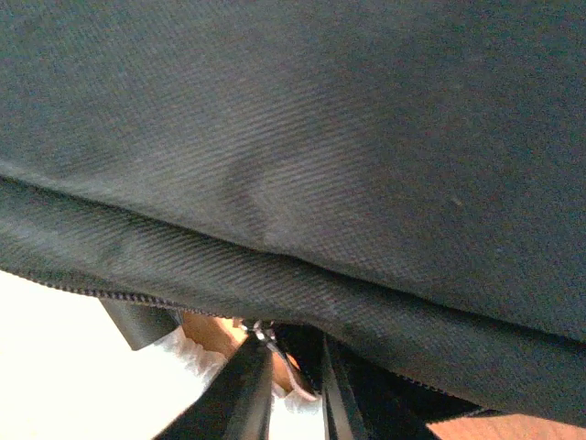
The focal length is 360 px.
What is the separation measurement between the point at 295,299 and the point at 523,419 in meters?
0.155

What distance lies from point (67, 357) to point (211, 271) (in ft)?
0.412

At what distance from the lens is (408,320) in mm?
62

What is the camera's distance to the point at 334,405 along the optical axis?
0.225ft

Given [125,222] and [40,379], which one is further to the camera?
[40,379]

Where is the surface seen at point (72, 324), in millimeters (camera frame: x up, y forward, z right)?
(-44, 147, -91)

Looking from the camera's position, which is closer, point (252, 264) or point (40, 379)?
point (252, 264)

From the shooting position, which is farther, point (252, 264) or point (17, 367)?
point (17, 367)

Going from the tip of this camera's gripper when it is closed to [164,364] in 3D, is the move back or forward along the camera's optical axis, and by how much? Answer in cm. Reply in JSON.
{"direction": "forward", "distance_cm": 5.0}

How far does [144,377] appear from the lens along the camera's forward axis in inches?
5.75

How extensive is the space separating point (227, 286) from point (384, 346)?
2.9cm

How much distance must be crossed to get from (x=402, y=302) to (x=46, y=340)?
15.1 centimetres

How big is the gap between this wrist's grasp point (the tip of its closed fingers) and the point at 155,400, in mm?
87

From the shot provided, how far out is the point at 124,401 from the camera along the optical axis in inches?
5.73

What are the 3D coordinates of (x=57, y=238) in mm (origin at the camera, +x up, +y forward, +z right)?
(-3, 64, -43)

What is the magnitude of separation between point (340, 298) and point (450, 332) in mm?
20

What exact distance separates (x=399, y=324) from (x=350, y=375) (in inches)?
0.53

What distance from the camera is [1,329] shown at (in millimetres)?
145

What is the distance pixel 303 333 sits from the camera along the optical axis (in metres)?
0.093

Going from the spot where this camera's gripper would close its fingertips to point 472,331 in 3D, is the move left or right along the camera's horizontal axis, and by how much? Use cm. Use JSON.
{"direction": "right", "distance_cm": 3.0}

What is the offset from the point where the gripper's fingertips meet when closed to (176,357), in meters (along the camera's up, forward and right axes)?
(-0.023, 0.050, -0.049)

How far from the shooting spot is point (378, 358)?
0.065 m

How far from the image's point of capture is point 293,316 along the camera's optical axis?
2.43 inches

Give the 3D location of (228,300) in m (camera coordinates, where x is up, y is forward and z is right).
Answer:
(-0.014, 0.061, -0.011)

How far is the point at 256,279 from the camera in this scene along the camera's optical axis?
0.061 m
